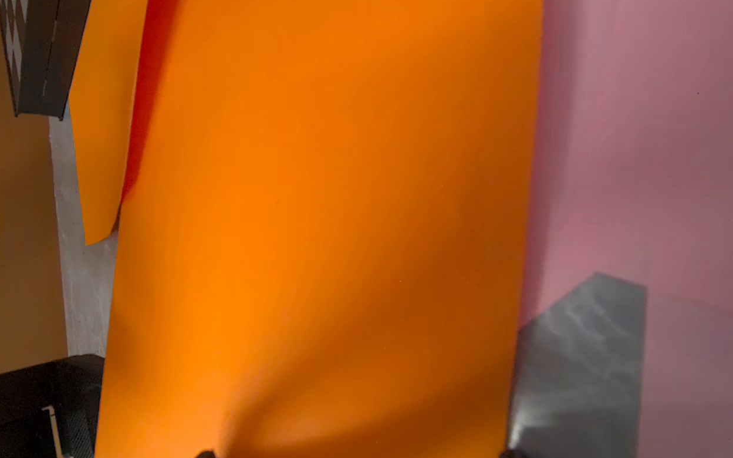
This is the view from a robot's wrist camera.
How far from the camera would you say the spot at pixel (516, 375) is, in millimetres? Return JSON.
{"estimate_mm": 93}
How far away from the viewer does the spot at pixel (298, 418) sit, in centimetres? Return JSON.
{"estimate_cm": 11.1}
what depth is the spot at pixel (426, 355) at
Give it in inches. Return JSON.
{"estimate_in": 3.9}
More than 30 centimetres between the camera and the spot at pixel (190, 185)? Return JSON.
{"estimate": false}
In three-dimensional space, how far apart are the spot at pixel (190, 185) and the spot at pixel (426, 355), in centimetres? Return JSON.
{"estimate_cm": 8.8}
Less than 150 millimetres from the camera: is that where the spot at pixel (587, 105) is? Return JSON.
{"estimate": true}
